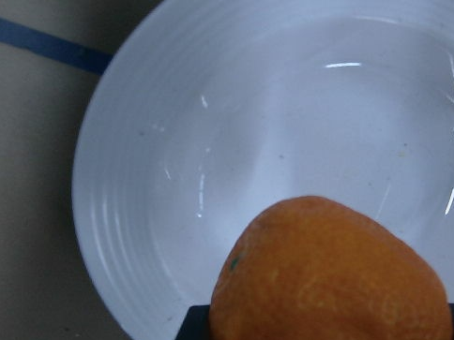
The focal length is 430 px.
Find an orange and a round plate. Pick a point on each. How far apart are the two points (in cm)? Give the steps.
Orange: pixel (326, 304), depth: about 12.4 cm
Round plate: pixel (387, 78), depth: about 18.3 cm
Offset in the image plane: about 8.3 cm
Depth offset = 18.3 - 12.4 = 5.9 cm
Straight-line distance = sqrt(offset in the image plane^2 + depth offset^2) = sqrt(8.3^2 + 5.9^2) = 10.2 cm
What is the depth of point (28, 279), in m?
0.214
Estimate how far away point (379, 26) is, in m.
0.166
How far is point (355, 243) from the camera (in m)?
0.138
